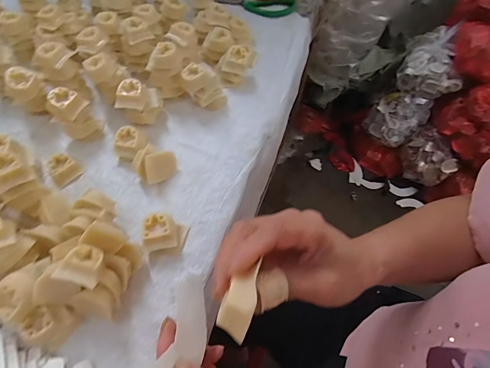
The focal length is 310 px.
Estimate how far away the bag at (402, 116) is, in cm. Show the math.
Edges: (431, 99), (387, 146)
Real size ≈ 23.9 cm
Size in pixels = √((431 − 387)² + (146 − 99)²) = 64 px
Depth = focal length × real size / size in pixels = 310 × 23.9 / 64 = 115.8 cm
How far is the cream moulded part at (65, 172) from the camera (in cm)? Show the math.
Edges: (54, 155), (72, 181)
Real size ≈ 4.3 cm
Size in pixels = √((72 − 54)² + (181 − 155)²) = 32 px
Depth = focal length × real size / size in pixels = 310 × 4.3 / 32 = 41.7 cm
